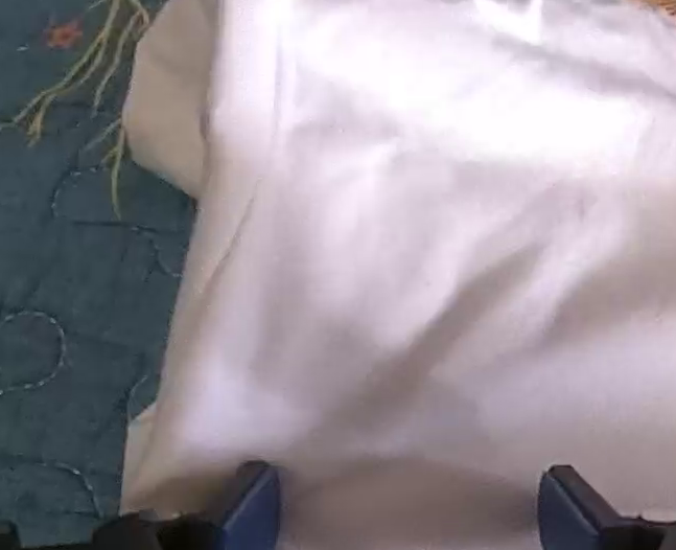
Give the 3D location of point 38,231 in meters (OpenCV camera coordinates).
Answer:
(-0.077, -0.011, 0.188)

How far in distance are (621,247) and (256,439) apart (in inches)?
3.86

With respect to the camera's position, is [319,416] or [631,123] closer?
[319,416]

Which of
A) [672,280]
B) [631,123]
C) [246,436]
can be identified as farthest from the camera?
[631,123]

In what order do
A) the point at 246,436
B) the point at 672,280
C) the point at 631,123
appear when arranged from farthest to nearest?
1. the point at 631,123
2. the point at 672,280
3. the point at 246,436

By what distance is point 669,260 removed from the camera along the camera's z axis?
0.587 feet

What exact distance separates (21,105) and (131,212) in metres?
0.05

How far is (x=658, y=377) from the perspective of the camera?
165 millimetres

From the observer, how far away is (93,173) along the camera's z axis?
19.7cm

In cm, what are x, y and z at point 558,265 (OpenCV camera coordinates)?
(5.1, -0.2, 17.6)

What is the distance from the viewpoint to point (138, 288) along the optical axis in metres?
0.18

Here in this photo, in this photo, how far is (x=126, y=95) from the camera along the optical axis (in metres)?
0.21

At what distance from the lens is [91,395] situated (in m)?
0.17

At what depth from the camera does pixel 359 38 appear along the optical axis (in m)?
0.19

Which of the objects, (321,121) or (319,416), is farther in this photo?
(321,121)

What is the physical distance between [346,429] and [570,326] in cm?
5.7

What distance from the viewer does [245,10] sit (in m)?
0.18

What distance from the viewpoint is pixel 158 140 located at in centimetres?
18.7

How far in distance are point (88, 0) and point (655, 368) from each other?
0.634ft

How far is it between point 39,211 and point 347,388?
0.10 meters

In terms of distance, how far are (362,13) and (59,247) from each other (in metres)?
0.10

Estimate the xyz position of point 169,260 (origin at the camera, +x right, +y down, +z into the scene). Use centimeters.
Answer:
(-4.2, -0.4, 18.9)
